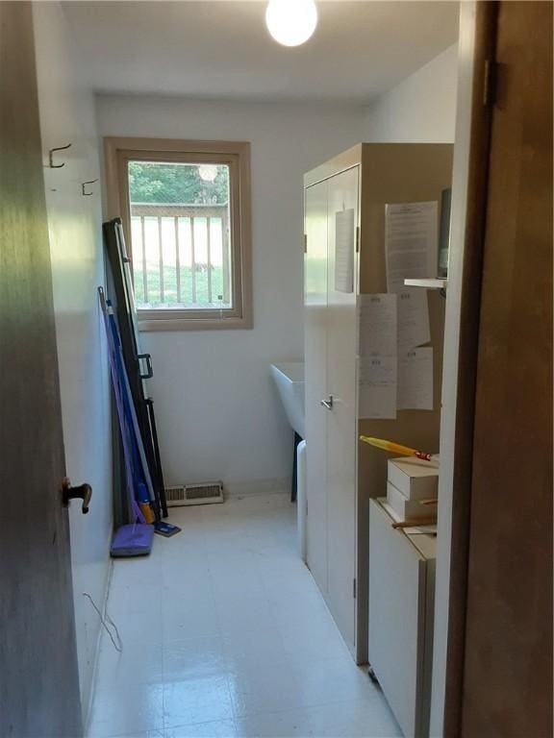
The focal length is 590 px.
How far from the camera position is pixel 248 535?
3.28 meters

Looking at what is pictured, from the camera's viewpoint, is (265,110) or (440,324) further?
(265,110)

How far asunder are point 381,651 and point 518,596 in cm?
113

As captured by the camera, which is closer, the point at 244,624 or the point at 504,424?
the point at 504,424

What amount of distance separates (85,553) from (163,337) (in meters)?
1.69

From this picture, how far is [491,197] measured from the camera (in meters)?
1.06

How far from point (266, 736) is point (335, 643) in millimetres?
534

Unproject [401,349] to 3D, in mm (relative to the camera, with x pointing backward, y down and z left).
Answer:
(-2014, -68, -428)

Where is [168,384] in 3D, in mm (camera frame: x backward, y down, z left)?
(-3592, 97, 663)

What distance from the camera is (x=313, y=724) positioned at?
6.33ft

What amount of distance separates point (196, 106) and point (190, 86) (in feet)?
0.90

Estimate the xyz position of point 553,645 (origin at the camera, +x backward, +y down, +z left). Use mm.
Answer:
(-927, 437, -437)

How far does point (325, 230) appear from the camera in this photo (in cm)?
236

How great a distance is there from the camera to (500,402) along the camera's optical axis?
1.05m

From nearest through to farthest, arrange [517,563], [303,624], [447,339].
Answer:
1. [517,563]
2. [447,339]
3. [303,624]

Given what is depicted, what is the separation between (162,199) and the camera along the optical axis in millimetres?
3482

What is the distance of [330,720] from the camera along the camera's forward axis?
194 centimetres

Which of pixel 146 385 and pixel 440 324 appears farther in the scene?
pixel 146 385

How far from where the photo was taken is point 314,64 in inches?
108

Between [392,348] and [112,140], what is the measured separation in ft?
7.19

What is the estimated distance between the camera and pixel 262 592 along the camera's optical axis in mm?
2707

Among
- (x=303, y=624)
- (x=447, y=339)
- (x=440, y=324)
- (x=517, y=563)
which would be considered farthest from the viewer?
(x=303, y=624)

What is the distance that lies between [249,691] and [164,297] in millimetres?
2259
